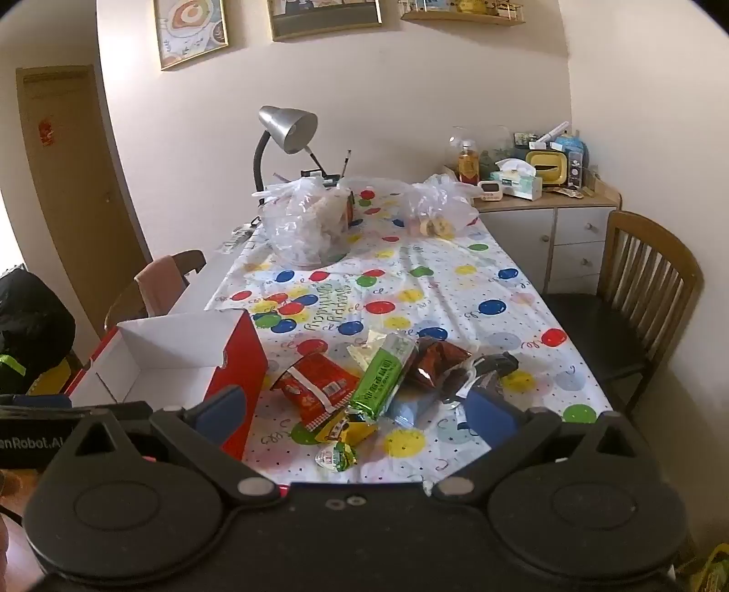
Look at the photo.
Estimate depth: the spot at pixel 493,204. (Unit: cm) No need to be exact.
88 centimeters

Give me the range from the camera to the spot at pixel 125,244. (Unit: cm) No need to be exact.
216 centimeters

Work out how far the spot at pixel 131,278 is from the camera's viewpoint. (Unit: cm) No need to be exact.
223 centimeters

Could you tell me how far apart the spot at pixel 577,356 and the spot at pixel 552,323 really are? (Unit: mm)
82 millimeters

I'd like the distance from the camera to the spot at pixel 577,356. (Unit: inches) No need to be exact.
16 inches

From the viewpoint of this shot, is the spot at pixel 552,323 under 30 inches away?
Yes

